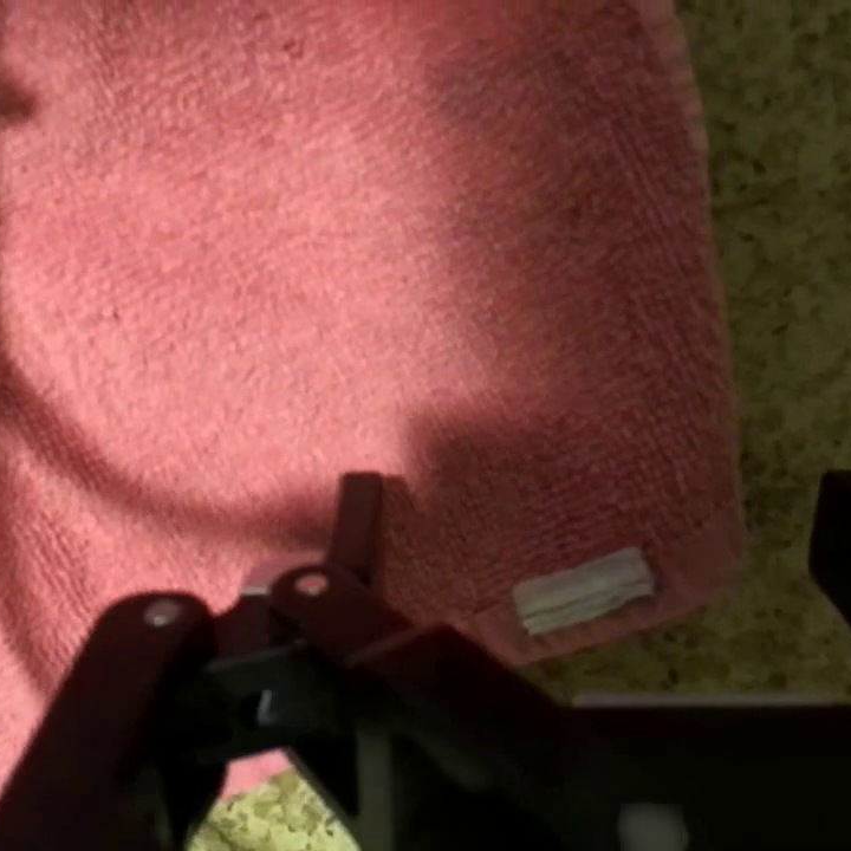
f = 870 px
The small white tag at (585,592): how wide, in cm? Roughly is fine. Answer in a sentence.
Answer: The true width of the small white tag at (585,592) is 1 cm.
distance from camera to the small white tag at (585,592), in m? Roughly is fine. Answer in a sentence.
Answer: The small white tag at (585,592) appears at a camera distance of 0.16 m.
